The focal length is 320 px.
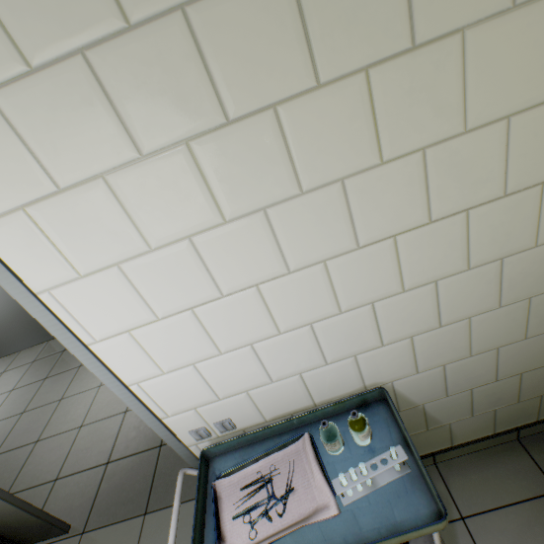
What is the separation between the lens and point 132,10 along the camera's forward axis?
0.72m

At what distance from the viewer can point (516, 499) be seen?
5.14ft

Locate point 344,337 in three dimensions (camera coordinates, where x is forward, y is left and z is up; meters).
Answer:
(1.27, -0.30, -0.27)

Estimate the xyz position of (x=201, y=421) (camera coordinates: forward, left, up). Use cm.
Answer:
(147, 32, -69)

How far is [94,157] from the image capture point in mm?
870

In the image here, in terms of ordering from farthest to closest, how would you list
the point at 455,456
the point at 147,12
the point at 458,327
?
the point at 455,456 > the point at 458,327 > the point at 147,12

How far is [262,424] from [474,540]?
123 cm

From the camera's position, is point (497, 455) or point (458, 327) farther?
point (497, 455)

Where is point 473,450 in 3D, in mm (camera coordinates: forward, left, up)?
(1796, -1204, -1066)

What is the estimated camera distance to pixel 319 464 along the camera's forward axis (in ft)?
4.11

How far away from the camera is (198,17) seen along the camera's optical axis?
0.73 meters

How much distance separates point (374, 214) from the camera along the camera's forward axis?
1007mm

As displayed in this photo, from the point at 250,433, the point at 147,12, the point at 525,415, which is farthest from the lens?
the point at 525,415

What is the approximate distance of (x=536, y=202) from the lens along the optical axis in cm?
102

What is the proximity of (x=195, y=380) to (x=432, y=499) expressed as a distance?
980 mm

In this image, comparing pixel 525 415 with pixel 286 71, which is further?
pixel 525 415

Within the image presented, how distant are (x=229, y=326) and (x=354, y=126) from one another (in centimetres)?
79

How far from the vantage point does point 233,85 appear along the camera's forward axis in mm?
805

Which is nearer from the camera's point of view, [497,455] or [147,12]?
[147,12]

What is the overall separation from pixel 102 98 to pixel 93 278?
54 cm

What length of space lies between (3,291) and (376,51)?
554 cm

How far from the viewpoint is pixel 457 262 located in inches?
44.2

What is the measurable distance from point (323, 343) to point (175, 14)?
43.7 inches
